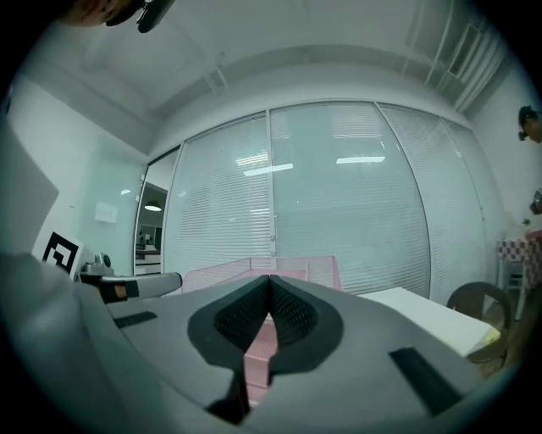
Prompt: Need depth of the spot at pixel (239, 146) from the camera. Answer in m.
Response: I'd say 1.041 m.

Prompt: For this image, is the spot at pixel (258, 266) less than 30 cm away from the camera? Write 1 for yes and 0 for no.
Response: 0

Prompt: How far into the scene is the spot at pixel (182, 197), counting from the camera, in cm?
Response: The spot at pixel (182, 197) sits about 105.1 cm away.

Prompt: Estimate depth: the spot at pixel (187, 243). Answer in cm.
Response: Somewhere near 91.4 cm.

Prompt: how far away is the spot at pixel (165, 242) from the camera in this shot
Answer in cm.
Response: It's 97.5 cm away.

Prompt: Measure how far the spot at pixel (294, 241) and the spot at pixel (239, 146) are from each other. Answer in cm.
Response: It comes to 92.5 cm.

